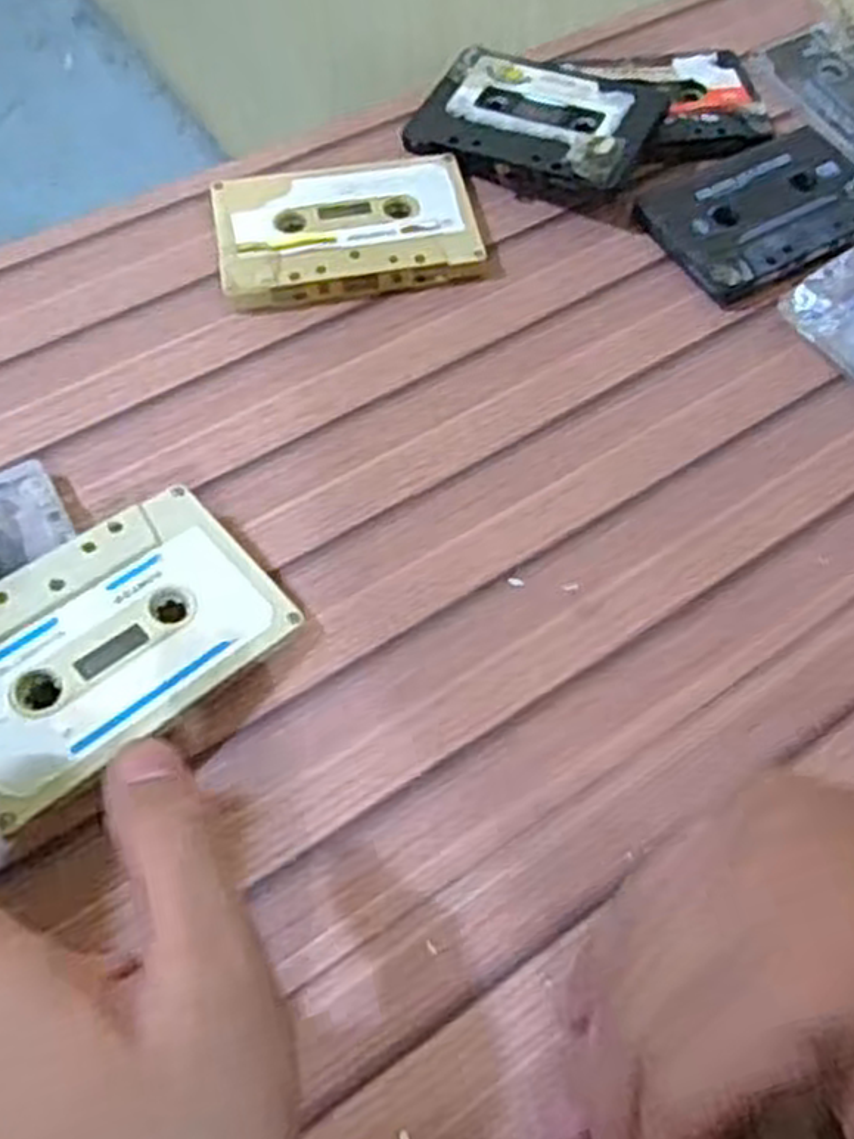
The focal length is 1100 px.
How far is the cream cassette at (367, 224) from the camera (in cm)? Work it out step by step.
Endpoints: (216, 247), (479, 214)
Actual span: about 10.5 cm
Span in pixels = sqrt((479 - 216)^2 + (247 - 214)^2) = 265 px
Distance from the camera = focal length * actual span / span in pixels = 1100 * 10.5 / 265 = 43.6 cm
